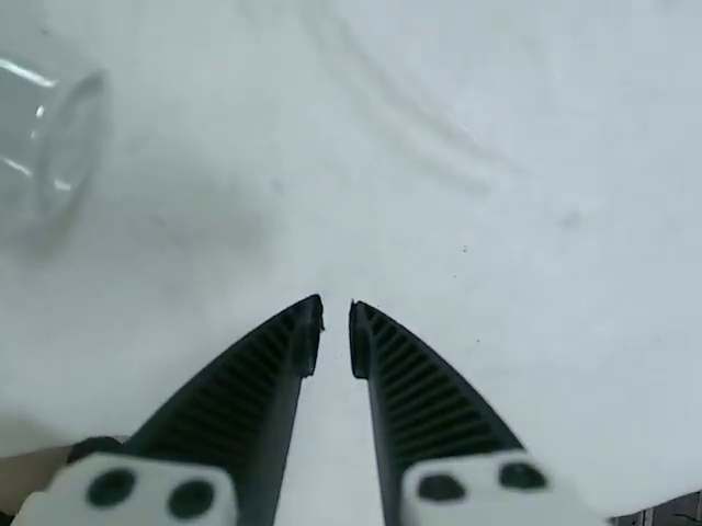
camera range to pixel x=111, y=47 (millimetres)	142
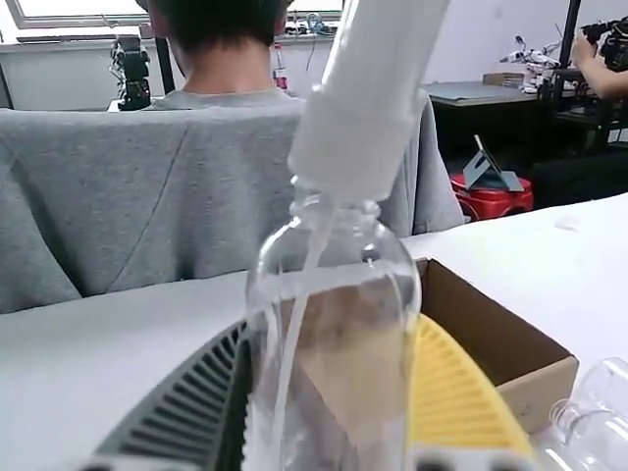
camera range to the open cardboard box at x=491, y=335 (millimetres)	325
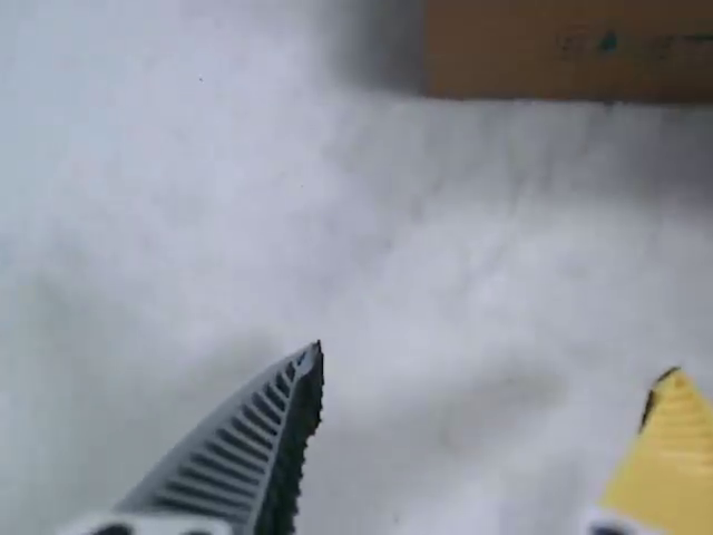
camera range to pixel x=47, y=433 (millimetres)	161
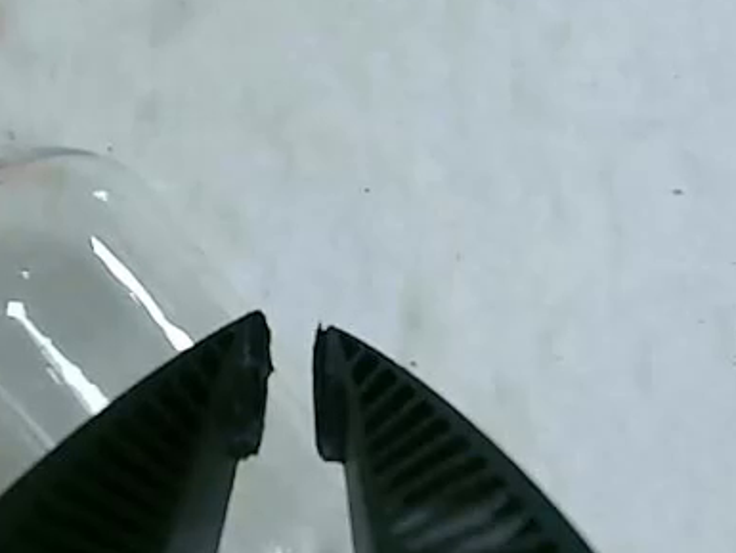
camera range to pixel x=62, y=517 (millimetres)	94
